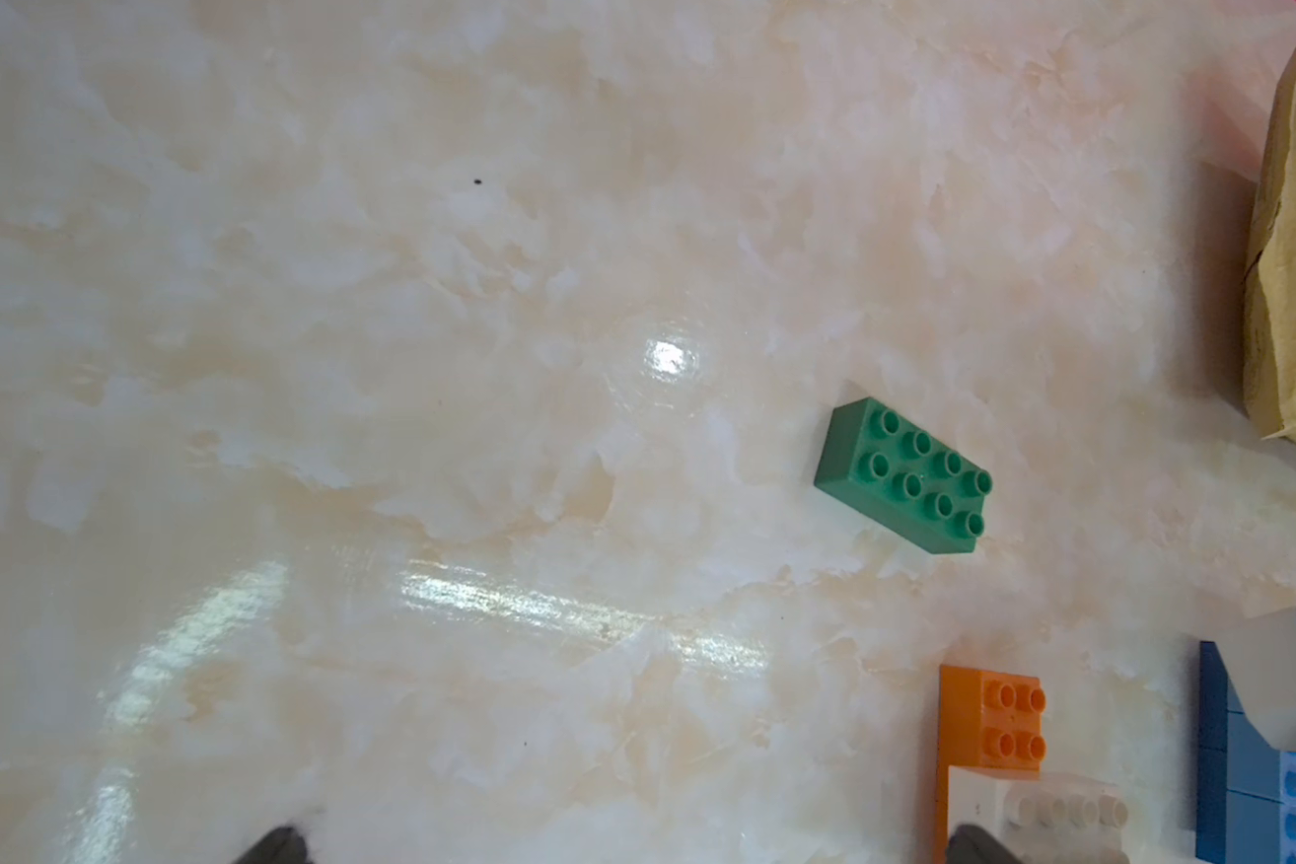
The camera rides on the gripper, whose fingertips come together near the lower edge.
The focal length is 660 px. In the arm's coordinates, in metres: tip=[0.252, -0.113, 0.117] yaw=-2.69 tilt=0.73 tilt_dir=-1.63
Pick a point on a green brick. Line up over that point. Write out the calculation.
Green brick: at (890, 471)
Where the gripper would land: (484, 725)
Error right in the picture: about 0.137 m
Error up in the picture: about 0.075 m
Picture right, in the arm's axes = (cos(yaw), sin(yaw)) = (cos(-2.69), sin(-2.69)) = (-0.900, -0.436)
Picture up, in the arm's axes = (-sin(yaw), cos(yaw)) = (0.436, -0.900)
Move = error right * picture right + error up * picture up = 0.137 * (-0.900, -0.436) + 0.075 * (0.436, -0.900) = (-0.091, -0.127) m
Goal = tip + move = (0.252, -0.113) + (-0.091, -0.127) = (0.161, -0.240) m
Length of the move = sqrt((-0.091)^2 + (-0.127)^2) = 0.156 m
Already lined up (within 0.02 m)? 0.156 >= 0.02, so no
